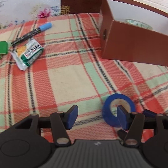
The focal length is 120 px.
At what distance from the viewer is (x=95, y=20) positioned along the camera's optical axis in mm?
362

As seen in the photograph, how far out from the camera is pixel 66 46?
0.915 ft

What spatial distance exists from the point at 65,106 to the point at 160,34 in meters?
0.231

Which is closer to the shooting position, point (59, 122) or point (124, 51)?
point (59, 122)

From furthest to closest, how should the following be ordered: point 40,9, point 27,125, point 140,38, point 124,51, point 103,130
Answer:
point 40,9 → point 124,51 → point 140,38 → point 103,130 → point 27,125

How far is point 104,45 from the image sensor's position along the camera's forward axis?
0.241 meters

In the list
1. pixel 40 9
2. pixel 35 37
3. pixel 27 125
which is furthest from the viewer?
pixel 40 9

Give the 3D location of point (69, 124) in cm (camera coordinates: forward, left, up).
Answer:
(10.1, 1.4, -3.7)

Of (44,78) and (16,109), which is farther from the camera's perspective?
(44,78)

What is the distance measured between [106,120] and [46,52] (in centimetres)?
20.2

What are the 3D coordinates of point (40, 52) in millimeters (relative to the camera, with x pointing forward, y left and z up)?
(241, 98, 69)

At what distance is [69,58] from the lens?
10.15 inches

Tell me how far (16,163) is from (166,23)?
0.514 meters

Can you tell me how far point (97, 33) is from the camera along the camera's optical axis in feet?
1.055

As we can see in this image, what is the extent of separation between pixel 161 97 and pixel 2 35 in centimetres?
49.7

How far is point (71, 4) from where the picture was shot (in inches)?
14.46

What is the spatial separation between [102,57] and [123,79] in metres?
0.072

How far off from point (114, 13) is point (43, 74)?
0.948 feet

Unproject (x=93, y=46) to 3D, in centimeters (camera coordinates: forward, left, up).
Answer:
(29.0, -2.5, 9.6)

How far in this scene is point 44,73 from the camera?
0.750ft

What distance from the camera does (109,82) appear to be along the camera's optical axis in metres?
0.230

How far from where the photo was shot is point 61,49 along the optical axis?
0.892 ft

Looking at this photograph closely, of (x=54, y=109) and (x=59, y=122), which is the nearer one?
(x=59, y=122)
